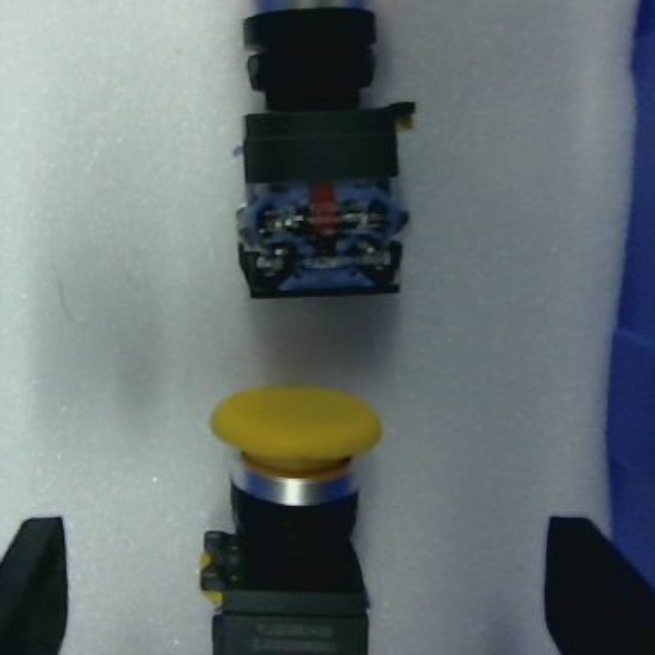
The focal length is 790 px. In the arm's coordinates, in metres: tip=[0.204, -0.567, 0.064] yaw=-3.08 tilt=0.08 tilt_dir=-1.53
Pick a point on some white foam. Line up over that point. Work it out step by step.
White foam: pixel (95, 95)
Where the gripper would land: (309, 512)
Offset right in the picture ≈ -0.049 m
Offset up in the picture ≈ 0.096 m
Picture right, in the arm's axes = (cos(yaw), sin(yaw)) = (cos(-3.08), sin(-3.08)) = (-0.998, -0.062)
Picture up, in the arm's axes = (-sin(yaw), cos(yaw)) = (0.062, -0.998)
Move = offset right · picture right + offset up · picture up = -0.049 · (-0.998, -0.062) + 0.096 · (0.062, -0.998) = (0.055, -0.093) m
Target = tip + move = (0.204, -0.567) + (0.055, -0.093) = (0.259, -0.660) m
Length of the move = √(0.055² + (-0.093)²) = 0.108 m
Lined up before moving (within 0.02 m)? 0.108 ≥ 0.02, so no
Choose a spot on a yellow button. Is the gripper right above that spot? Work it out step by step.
Yellow button: pixel (291, 430)
Where the gripper would land: (309, 512)
Offset right in the picture ≈ -0.004 m
Offset up in the picture ≈ 0.017 m
Picture right, in the arm's axes = (cos(yaw), sin(yaw)) = (cos(-3.08), sin(-3.08)) = (-0.998, -0.062)
Picture up, in the arm's axes = (-sin(yaw), cos(yaw)) = (0.062, -0.998)
Move = offset right · picture right + offset up · picture up = -0.004 · (-0.998, -0.062) + 0.017 · (0.062, -0.998) = (0.005, -0.017) m
Target = tip + move = (0.204, -0.567) + (0.005, -0.017) = (0.209, -0.584) m
Length of the move = √(0.005² + (-0.017)²) = 0.018 m
Lined up (within 0.02 m)? 0.018 < 0.02, so yes
